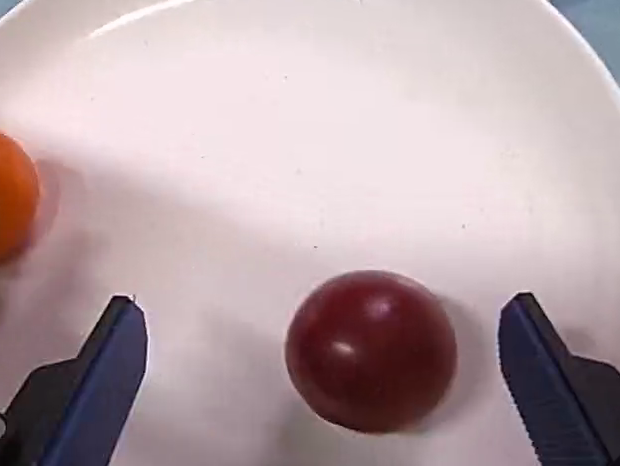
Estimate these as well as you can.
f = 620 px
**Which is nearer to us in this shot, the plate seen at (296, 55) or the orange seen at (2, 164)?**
the orange

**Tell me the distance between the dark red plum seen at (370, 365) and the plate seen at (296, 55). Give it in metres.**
roughly 0.122 m

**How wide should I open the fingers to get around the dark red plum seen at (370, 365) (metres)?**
roughly 0.039 m

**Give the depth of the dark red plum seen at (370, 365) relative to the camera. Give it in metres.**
roughly 0.123 m

